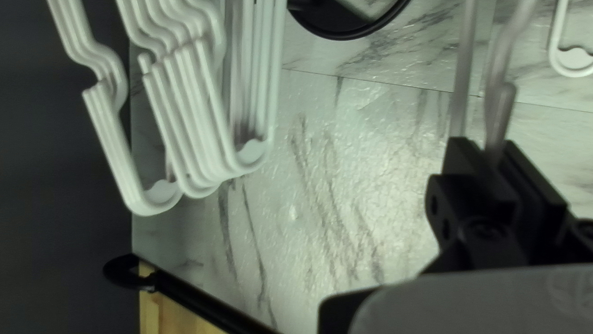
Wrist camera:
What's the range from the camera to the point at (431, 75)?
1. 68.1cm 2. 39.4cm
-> 2
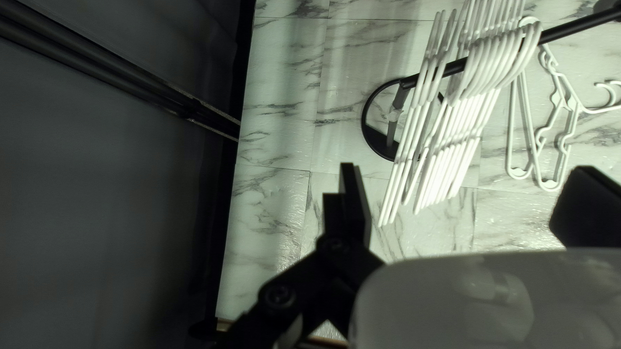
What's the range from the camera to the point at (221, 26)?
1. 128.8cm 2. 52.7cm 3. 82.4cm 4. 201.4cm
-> 3
